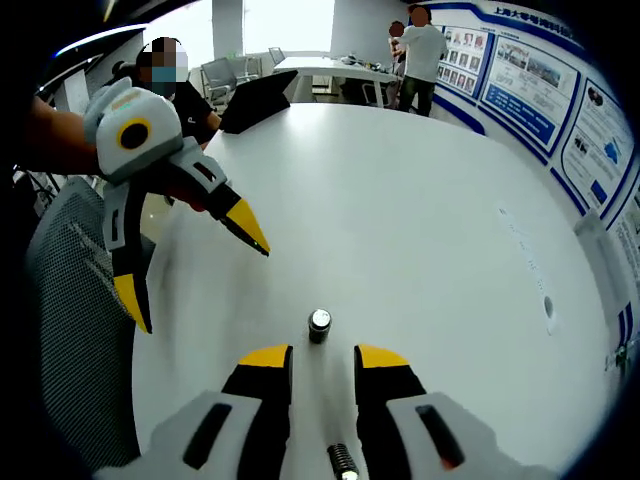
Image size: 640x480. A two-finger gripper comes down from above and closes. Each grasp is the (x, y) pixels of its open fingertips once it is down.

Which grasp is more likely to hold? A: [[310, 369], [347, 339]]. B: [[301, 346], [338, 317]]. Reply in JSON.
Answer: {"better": "B", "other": "slips"}

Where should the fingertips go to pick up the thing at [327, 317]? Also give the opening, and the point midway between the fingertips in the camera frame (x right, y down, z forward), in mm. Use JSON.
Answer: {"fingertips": [[295, 325], [341, 332]], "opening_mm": 36, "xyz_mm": [-4, 63, 153]}

